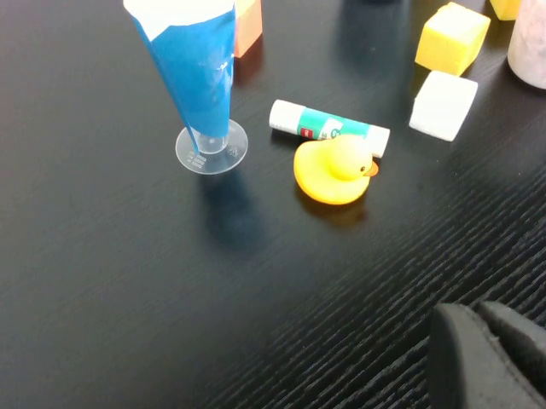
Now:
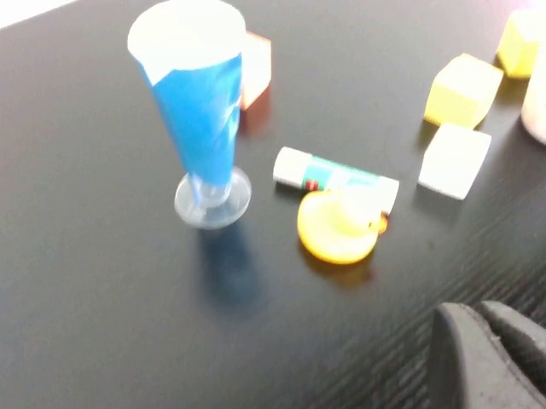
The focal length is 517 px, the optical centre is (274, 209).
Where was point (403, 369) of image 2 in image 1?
[393, 298]
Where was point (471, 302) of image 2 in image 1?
[456, 236]
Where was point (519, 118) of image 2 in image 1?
[506, 61]
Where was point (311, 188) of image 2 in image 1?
[306, 135]
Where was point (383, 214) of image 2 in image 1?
[375, 158]
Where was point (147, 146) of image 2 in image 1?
[147, 101]
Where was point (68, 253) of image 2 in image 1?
[80, 204]
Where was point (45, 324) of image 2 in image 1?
[63, 269]
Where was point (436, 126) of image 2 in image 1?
[426, 73]
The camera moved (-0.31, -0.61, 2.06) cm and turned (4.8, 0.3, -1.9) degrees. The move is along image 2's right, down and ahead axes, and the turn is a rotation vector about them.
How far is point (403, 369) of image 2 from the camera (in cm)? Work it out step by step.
Same point in image 1: (393, 298)
Lens distortion: small
Without the rotation = (393, 298) rotated by (-4.8, -0.3, 1.9) degrees = (389, 347)
Disparity in y = 347 - 369 = -22 px
Pixels from centre = 347 - 209 = 138 px
Depth = (focal length × move down - pixels from centre × move ahead) / disparity = (517 × (-0.61) - 138 × 2.06) / (-22) = (-315.37 - 284.28) / (-22) = -599.65 / (-22) = 27.3 cm
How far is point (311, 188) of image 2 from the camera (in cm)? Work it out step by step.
Same point in image 1: (306, 135)
Lens distortion: small
Without the rotation = (306, 135) rotated by (-4.8, -0.3, 1.9) degrees = (305, 180)
Disparity in y = 180 - 188 = -8 px, too small to triangulate
Depth by eye ≈ 35.5 cm
